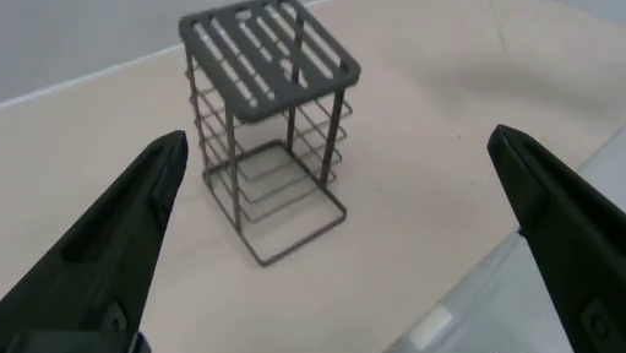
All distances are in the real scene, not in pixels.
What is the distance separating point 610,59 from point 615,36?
0.357 feet

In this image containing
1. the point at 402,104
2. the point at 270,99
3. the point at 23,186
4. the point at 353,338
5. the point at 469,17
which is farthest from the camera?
the point at 469,17

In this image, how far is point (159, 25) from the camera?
633 mm

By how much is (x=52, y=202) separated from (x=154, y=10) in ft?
1.09

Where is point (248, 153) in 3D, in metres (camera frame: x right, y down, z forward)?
(-0.084, -0.029, 0.510)

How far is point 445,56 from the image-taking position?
0.70 metres

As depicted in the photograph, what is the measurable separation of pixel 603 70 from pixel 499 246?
0.48 m

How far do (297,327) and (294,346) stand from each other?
0.02 m

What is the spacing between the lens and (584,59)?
0.72 metres

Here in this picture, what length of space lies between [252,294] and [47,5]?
469mm

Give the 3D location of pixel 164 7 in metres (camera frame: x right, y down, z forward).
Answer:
(-0.234, -0.265, 0.620)

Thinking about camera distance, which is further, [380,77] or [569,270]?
[380,77]

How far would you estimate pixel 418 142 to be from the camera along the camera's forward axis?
542 millimetres

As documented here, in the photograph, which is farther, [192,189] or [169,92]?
[169,92]

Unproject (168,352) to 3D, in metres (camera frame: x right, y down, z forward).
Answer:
(-0.125, 0.152, 0.348)

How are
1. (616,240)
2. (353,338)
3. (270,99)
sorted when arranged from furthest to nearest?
(353,338) > (270,99) > (616,240)

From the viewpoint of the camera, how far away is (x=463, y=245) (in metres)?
0.43

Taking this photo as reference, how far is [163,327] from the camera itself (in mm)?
362

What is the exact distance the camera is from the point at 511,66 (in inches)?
27.17

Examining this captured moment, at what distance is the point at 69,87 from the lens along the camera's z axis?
59.7 centimetres

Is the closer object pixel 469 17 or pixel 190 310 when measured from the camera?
pixel 190 310

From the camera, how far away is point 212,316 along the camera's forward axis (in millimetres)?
371
